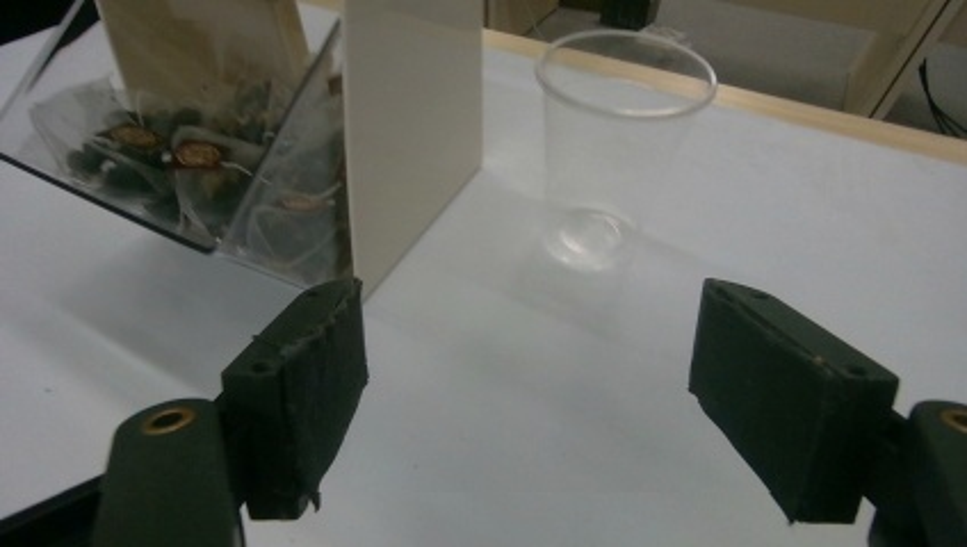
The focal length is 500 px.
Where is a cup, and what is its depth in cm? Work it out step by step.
Pixel: (630, 85)
Endpoints: (626, 33), (626, 258)
Size in the image = 258 − 33 = 225 px
Physical size ≈ 10.3 cm
Depth = focal length × physical size / size in the image = 500 × 10.3 / 225 = 22.9 cm
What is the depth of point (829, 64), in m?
1.73
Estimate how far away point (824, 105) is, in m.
1.55
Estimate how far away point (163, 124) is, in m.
0.22
